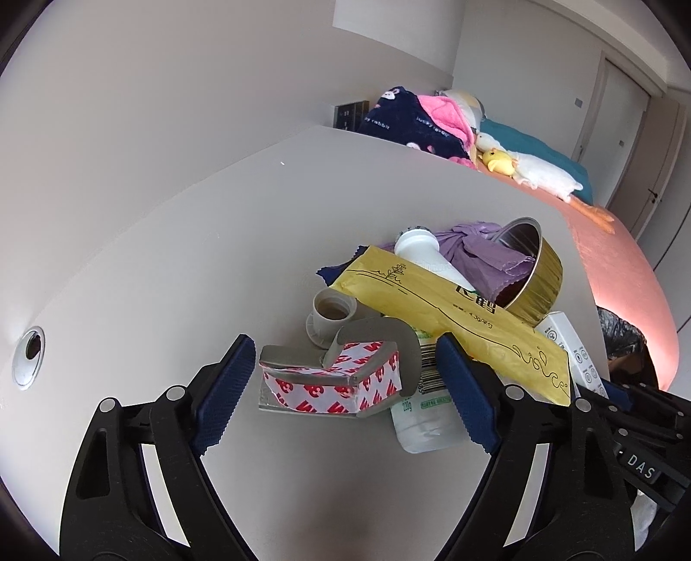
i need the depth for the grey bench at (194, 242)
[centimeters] 20.1 cm
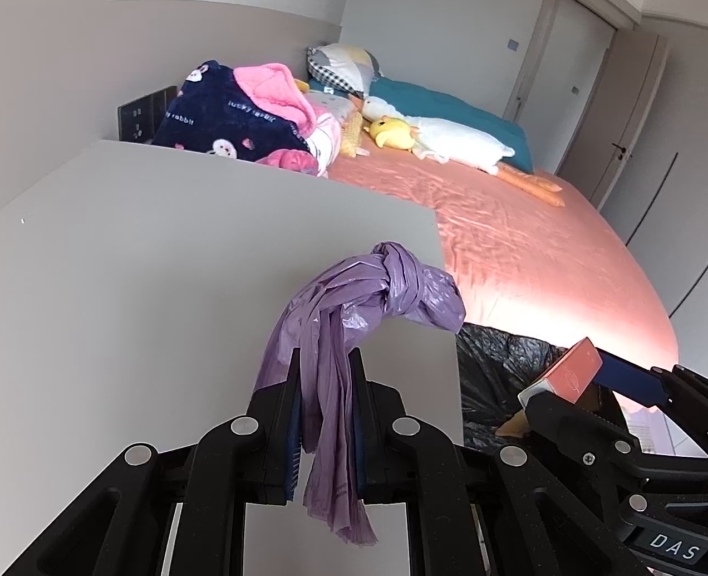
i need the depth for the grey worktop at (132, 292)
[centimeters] 21.2 cm
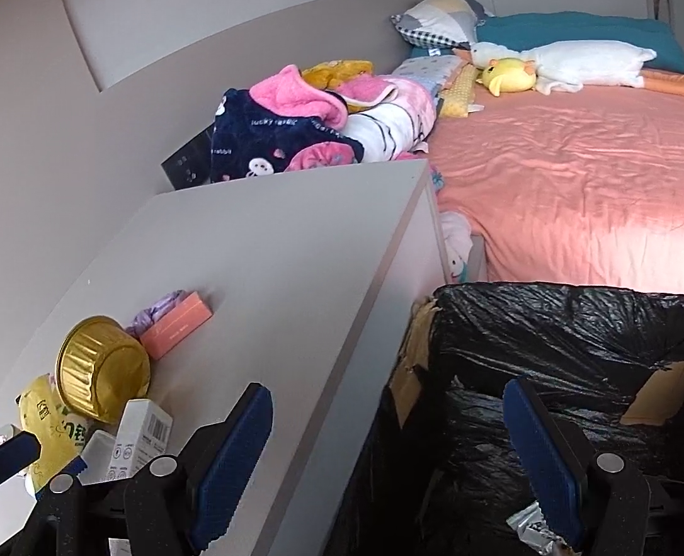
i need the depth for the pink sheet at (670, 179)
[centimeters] 63.3 cm
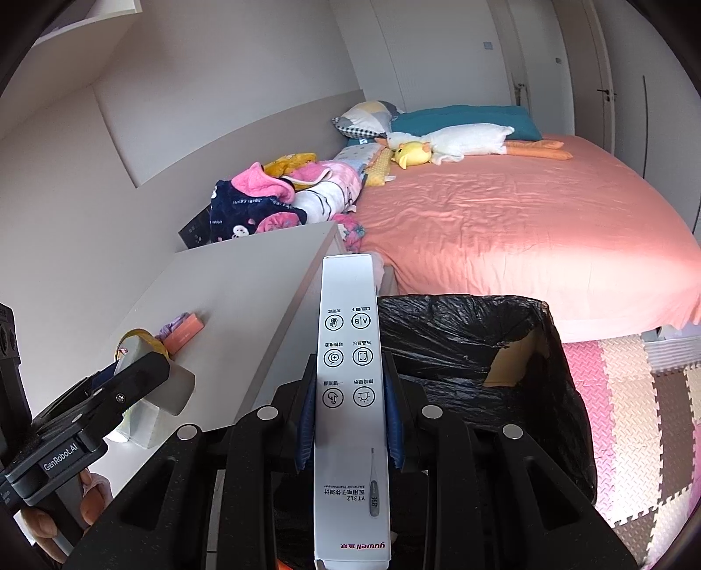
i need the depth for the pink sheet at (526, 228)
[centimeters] 71.1 cm
